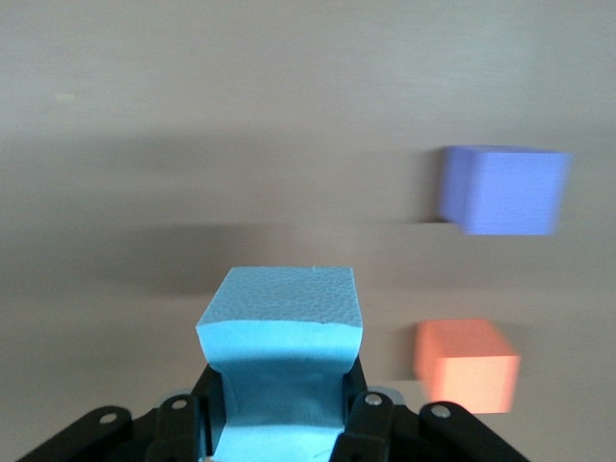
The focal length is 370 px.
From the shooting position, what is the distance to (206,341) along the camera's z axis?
132 mm

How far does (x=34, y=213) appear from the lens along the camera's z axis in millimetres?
323

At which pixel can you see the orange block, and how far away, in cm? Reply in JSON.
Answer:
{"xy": [465, 364], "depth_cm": 31.3}

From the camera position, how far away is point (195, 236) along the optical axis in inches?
13.20

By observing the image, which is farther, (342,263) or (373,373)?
(373,373)

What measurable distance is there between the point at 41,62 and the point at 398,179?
0.300 m

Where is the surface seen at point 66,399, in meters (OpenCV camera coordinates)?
(-0.257, 0.177, 0.390)

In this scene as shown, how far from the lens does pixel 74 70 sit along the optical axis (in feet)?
0.951

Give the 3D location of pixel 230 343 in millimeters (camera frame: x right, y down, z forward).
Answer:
(-28, 39, 131)

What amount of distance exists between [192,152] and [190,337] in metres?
0.182

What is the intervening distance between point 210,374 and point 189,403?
0.022 meters

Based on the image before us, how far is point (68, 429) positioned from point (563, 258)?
1.276 feet

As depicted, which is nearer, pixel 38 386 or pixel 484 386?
pixel 484 386

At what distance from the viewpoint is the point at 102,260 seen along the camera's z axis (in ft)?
1.118

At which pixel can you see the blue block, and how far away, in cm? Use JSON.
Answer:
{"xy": [281, 322], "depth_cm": 12.9}

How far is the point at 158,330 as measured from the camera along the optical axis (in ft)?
1.201

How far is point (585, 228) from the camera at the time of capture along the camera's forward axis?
33.5 cm

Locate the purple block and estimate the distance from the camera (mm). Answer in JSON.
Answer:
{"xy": [502, 190], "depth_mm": 262}

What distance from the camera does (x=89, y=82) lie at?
0.961ft

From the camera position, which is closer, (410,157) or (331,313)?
(331,313)
